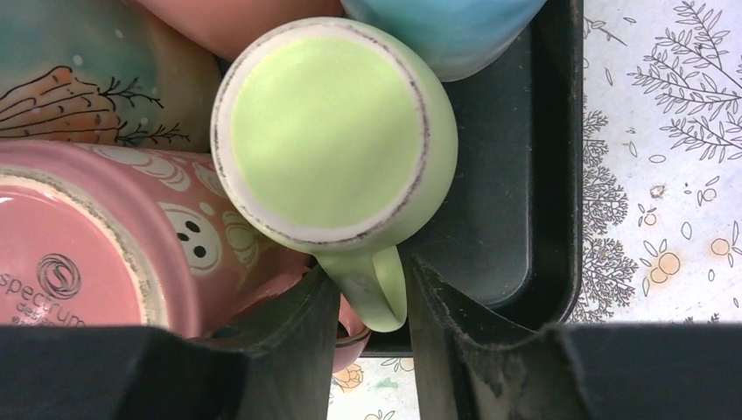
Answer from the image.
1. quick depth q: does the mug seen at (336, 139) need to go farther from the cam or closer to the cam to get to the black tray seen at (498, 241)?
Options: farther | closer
farther
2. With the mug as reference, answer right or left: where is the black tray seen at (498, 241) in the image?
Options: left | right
right
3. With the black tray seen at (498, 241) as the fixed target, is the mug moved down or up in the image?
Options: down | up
down
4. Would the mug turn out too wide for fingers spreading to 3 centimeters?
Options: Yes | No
Yes
